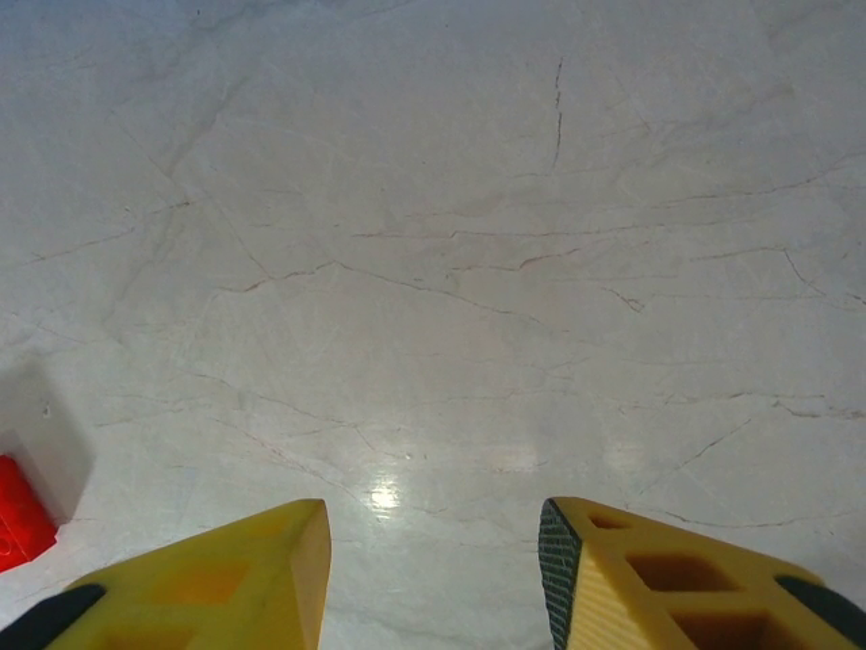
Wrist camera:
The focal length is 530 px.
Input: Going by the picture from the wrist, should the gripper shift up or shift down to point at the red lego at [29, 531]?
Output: down
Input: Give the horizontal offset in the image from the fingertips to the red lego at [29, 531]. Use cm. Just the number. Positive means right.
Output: -24.1
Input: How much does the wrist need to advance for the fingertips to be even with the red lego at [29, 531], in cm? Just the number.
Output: 16.1
